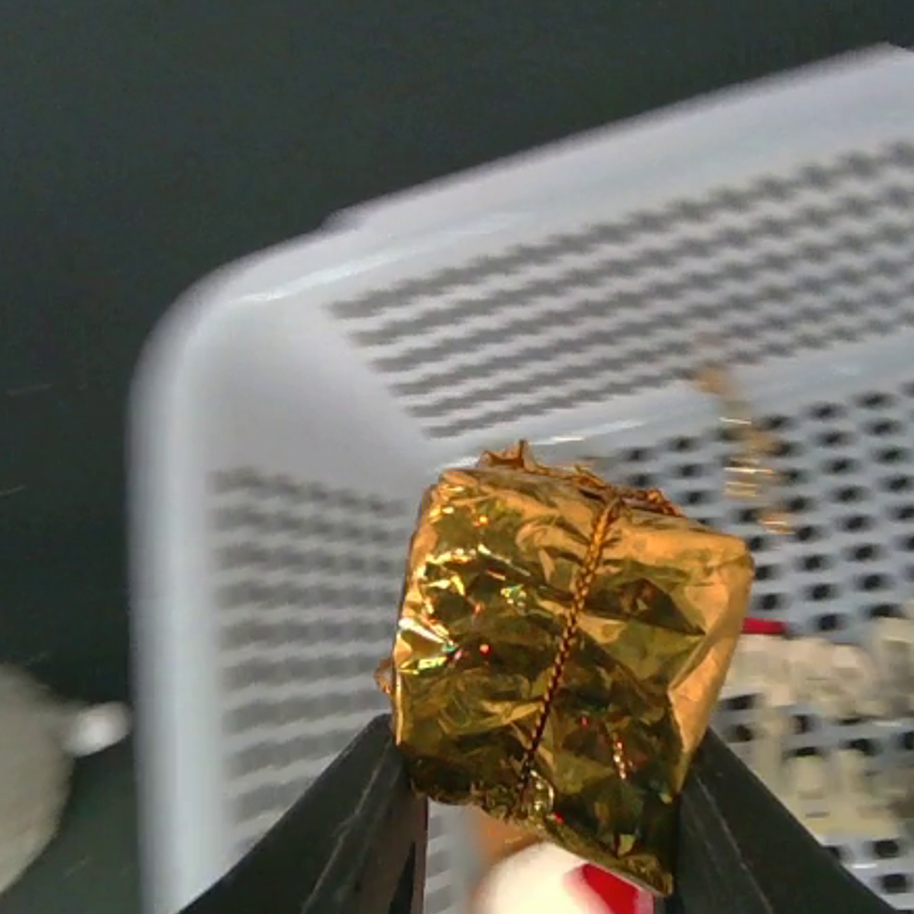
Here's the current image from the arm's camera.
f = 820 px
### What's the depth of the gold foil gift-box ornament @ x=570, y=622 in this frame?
approx. 8.6 centimetres

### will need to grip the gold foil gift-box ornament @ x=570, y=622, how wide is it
approx. 3.4 centimetres

